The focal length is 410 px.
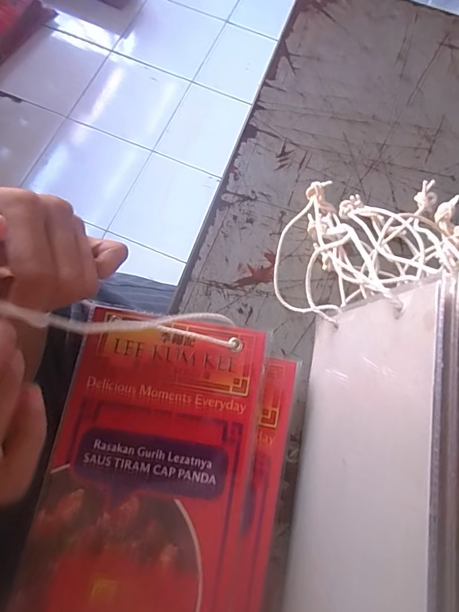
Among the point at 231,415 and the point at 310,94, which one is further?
the point at 310,94

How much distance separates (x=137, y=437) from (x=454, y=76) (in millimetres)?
371

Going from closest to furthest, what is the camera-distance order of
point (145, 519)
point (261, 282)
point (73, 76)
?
point (145, 519) → point (261, 282) → point (73, 76)

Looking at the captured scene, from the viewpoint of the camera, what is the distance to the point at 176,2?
1417 millimetres

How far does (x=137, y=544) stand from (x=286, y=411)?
103mm

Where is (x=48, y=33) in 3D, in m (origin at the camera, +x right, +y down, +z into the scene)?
(-0.625, -0.941, 1.369)

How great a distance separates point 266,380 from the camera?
0.25 metres

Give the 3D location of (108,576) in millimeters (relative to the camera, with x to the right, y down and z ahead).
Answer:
(-60, 136, 225)

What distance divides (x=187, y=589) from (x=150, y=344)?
124 mm

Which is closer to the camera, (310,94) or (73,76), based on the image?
(310,94)

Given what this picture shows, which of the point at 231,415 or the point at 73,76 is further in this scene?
the point at 73,76

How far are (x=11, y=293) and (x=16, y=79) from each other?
1467 mm

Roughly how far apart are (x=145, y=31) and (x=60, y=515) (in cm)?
174.9

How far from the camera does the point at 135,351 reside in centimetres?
25.1

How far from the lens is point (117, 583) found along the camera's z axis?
0.22 metres

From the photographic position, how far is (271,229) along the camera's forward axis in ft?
0.94

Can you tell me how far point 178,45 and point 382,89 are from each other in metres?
1.47

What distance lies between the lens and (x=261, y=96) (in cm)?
31.7

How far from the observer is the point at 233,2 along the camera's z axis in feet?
4.76

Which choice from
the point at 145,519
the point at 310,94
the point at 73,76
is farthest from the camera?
the point at 73,76

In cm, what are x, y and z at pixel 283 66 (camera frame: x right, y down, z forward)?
(4.5, -20.0, 32.4)

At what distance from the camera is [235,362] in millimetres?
246

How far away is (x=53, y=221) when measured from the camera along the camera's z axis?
0.20 meters
